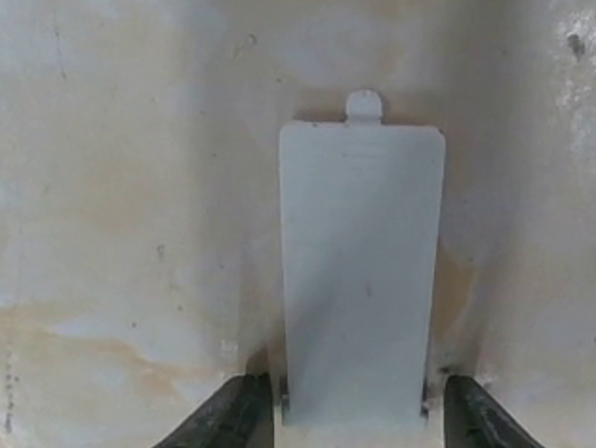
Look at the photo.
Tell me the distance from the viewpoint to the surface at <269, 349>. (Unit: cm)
around 15 cm
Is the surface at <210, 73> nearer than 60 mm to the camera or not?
no
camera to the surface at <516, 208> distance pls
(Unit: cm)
around 12 cm
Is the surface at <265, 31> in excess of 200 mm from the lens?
no
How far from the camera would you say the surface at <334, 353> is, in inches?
around 6 in
